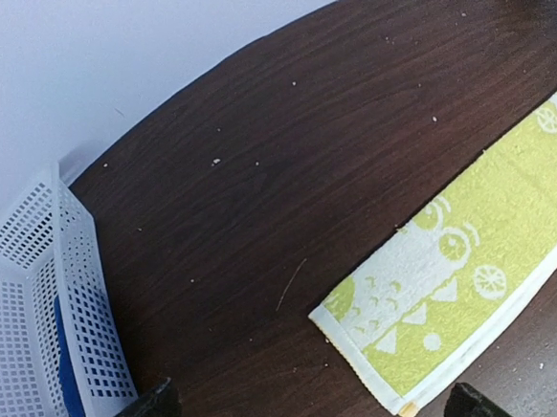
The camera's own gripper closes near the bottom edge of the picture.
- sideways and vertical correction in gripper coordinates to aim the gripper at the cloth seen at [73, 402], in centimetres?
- 23.1 cm left, 15.0 cm down
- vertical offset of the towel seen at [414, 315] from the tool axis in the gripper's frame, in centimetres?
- 7.6 cm down
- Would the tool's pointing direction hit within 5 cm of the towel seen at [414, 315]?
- No
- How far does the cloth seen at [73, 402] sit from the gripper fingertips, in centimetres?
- About 28.6 cm
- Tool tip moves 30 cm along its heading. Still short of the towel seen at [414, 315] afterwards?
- No
